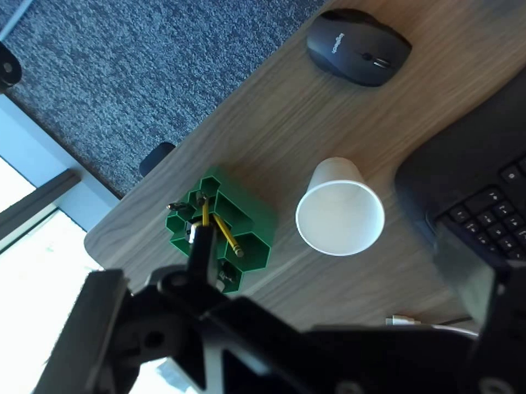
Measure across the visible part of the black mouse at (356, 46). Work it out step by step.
Physical span ≈ 10.2 cm
Edges: (311, 24), (399, 68)
Span in the image = √((399 - 311)² + (68 - 24)²) = 98 px
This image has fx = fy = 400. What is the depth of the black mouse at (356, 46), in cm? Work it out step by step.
Distance = focal length · physical span / span in the image = 400 · 10.2 / 98 = 41.6 cm
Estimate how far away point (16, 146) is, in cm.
136.5
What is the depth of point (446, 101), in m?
0.443
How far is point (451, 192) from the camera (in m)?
0.450
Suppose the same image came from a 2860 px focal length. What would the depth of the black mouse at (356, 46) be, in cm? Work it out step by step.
Distance = focal length · physical span / span in the image = 2860 · 10.2 / 98 = 297.7 cm
